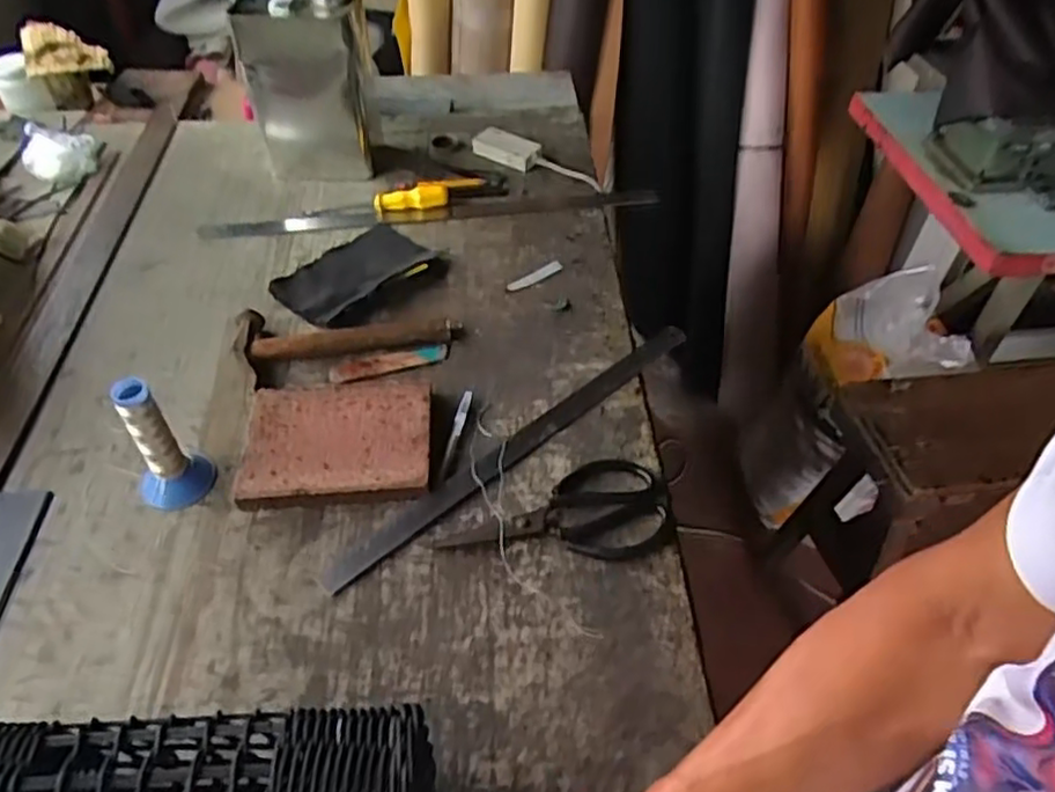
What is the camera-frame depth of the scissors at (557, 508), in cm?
70.5
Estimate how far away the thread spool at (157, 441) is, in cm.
70.1
